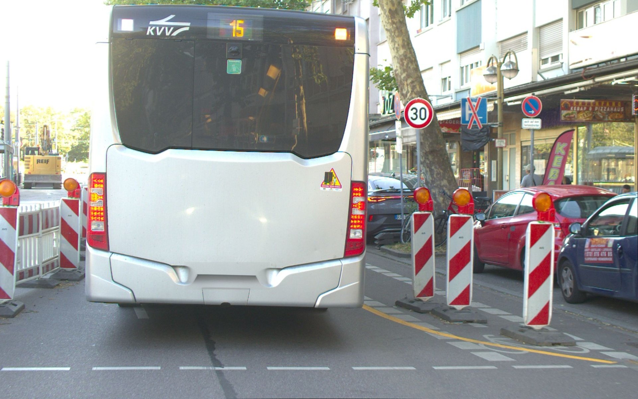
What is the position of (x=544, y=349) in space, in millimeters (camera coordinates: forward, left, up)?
(10889, -2174, -1465)

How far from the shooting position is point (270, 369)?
9.27m

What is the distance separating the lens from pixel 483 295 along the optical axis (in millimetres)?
15863

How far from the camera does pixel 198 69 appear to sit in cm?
971

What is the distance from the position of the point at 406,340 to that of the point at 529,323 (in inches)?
85.8

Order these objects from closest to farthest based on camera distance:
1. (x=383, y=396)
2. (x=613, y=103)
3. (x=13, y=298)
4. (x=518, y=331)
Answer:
(x=383, y=396) → (x=518, y=331) → (x=13, y=298) → (x=613, y=103)

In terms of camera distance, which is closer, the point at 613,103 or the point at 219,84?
the point at 219,84

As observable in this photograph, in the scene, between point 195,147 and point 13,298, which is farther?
point 13,298

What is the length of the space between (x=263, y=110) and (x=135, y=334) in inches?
110

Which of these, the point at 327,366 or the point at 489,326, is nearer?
the point at 327,366

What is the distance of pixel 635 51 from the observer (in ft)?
72.2

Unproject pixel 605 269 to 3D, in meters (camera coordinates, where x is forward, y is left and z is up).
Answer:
(13.71, -3.48, -0.89)

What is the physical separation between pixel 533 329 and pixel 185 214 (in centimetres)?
396

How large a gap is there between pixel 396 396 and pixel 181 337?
333cm

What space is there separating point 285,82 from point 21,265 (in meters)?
4.42

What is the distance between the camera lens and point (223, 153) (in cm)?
976

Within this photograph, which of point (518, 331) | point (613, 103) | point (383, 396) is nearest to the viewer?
point (383, 396)

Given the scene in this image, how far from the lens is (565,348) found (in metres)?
11.0

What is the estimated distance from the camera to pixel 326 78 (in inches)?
386

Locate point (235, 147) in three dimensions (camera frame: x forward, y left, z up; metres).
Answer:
(9.74, 0.70, 0.41)

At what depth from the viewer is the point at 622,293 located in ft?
43.7

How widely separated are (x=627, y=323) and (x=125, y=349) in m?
5.98

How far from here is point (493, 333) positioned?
11858 millimetres
